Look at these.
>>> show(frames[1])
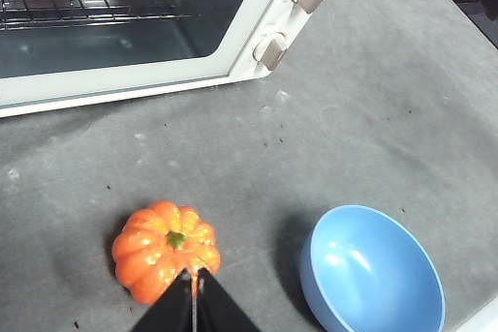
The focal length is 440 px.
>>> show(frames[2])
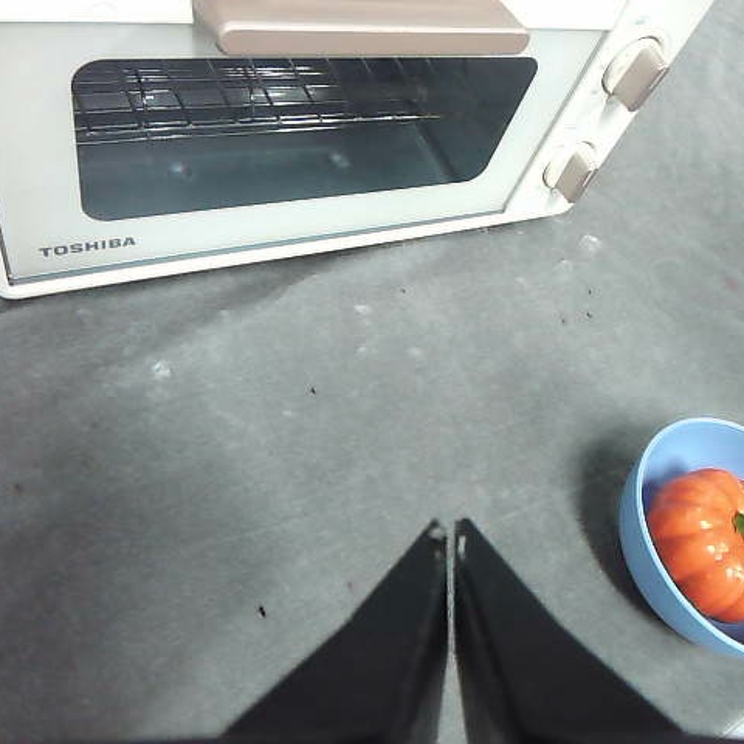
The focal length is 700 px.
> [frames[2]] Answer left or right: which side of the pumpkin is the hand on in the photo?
left
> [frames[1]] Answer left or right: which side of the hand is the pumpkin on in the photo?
left
